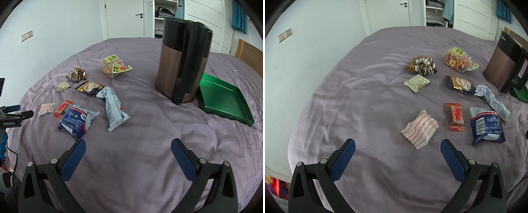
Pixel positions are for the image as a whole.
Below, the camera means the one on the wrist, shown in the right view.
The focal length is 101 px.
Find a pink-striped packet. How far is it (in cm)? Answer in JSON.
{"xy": [419, 129], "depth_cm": 15.1}
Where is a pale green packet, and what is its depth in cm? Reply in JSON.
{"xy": [417, 82], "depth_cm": 20.5}
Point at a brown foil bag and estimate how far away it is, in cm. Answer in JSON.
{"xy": [422, 65], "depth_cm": 23.6}
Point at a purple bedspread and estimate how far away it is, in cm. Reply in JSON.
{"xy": [363, 101], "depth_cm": 20.7}
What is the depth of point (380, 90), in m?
0.222
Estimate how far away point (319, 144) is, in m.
0.150
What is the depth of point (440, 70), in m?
0.261
